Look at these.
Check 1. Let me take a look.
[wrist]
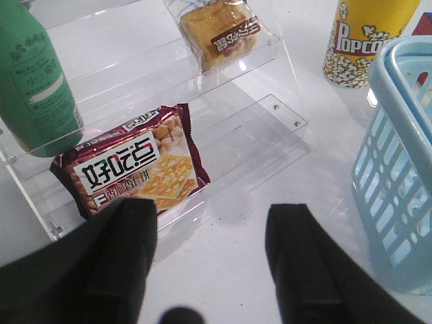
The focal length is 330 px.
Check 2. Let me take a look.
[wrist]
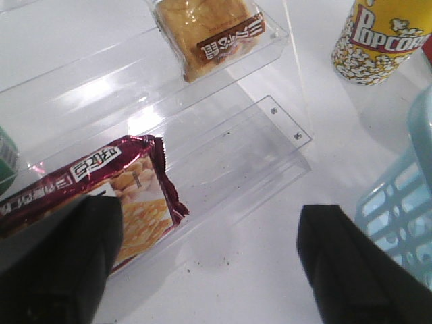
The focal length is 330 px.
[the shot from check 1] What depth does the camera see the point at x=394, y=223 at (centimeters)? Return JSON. {"value_cm": 33.2}
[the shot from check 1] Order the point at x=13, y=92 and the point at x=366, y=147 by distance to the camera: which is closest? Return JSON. {"value": "point at x=13, y=92"}
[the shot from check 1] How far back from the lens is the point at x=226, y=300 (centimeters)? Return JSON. {"value_cm": 34.6}
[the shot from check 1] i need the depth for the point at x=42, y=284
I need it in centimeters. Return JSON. {"value_cm": 6.7}
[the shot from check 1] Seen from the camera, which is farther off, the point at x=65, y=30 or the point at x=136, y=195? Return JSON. {"value": "point at x=65, y=30"}
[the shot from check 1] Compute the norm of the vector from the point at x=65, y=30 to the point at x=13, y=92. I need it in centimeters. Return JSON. {"value_cm": 46.5}
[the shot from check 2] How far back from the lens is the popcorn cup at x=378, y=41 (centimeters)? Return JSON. {"value_cm": 40.5}
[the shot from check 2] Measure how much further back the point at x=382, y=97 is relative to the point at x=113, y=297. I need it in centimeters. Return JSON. {"value_cm": 15.1}
